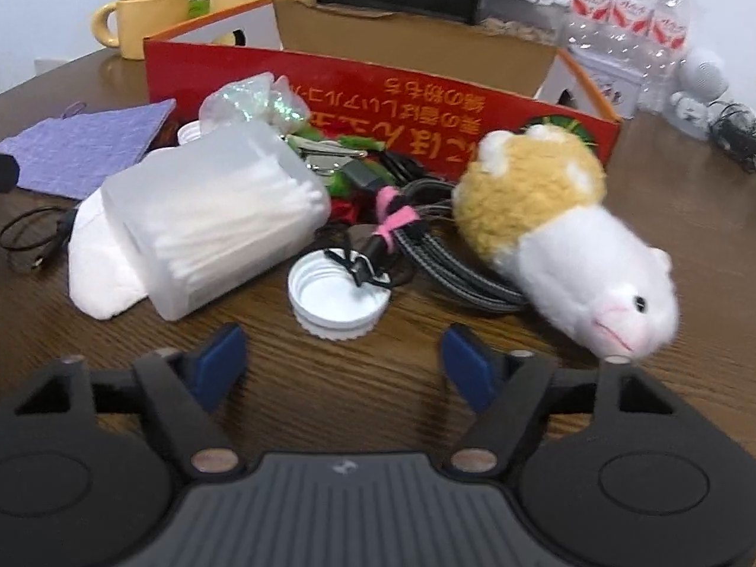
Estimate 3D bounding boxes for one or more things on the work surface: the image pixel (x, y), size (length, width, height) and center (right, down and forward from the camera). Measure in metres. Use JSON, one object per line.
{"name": "white plastic bottle cap", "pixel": [325, 299], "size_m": [0.039, 0.027, 0.019], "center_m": [-0.019, 0.010, 0.177]}

